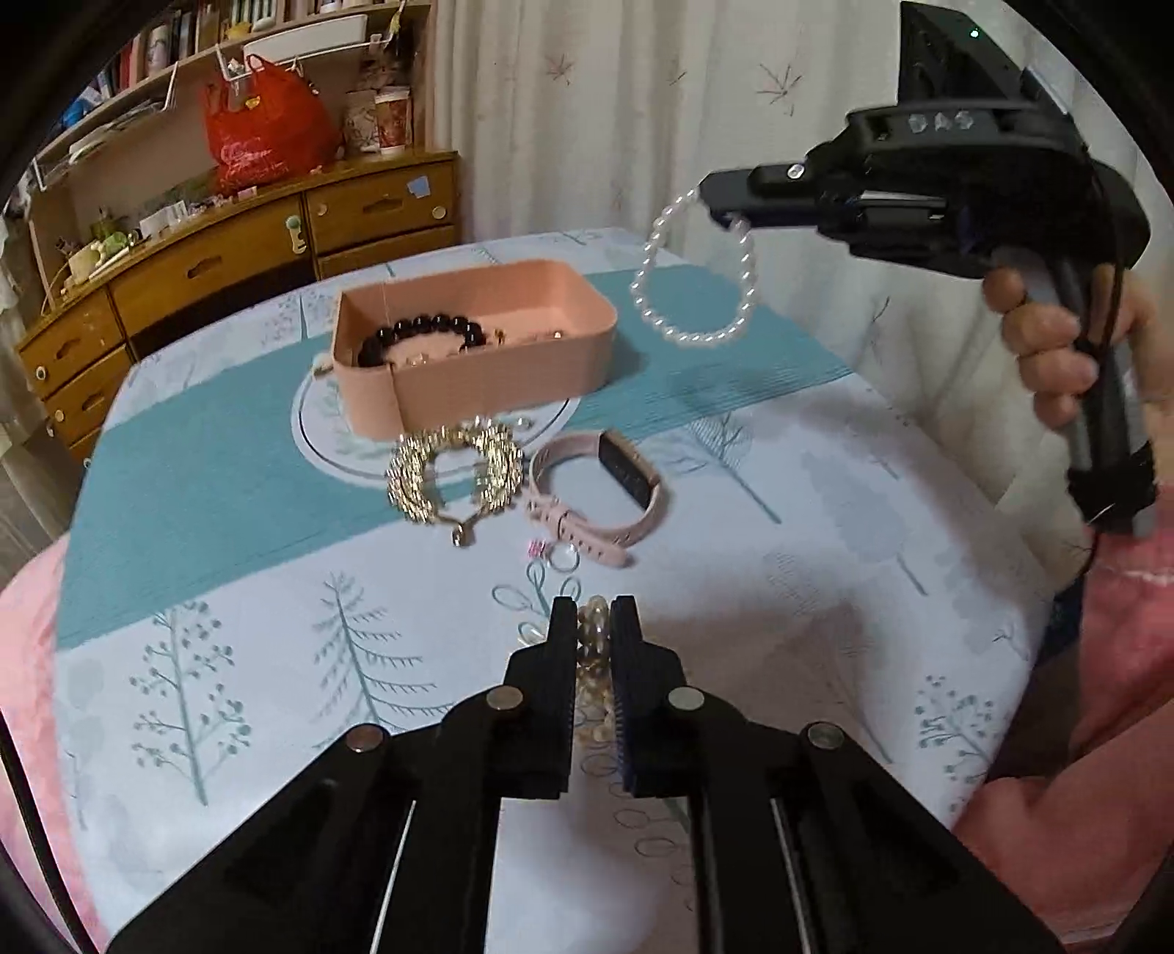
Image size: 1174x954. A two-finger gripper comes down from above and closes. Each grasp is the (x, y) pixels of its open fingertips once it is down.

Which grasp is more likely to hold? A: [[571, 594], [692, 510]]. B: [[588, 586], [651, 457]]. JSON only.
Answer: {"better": "B", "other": "slips"}

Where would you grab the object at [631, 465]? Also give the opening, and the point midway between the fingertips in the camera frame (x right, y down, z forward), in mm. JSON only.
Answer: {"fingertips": [[518, 541], [663, 467]], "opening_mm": 88, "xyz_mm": [6, 2, 218]}

